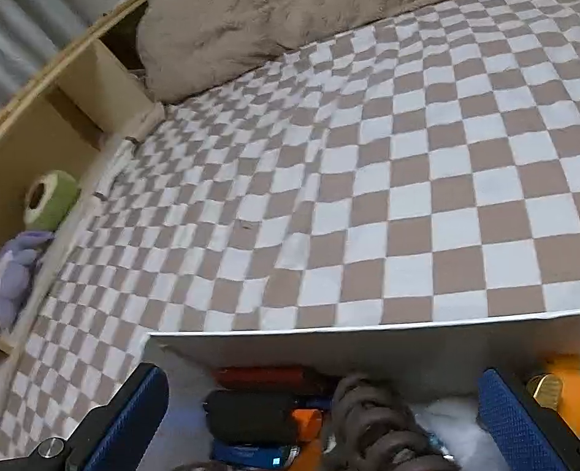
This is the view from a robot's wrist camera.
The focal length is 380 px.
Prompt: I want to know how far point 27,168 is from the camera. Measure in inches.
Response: 32.4

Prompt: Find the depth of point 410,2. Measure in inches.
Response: 22.5

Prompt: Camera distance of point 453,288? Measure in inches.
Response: 9.8

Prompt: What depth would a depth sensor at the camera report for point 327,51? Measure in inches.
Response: 24.2

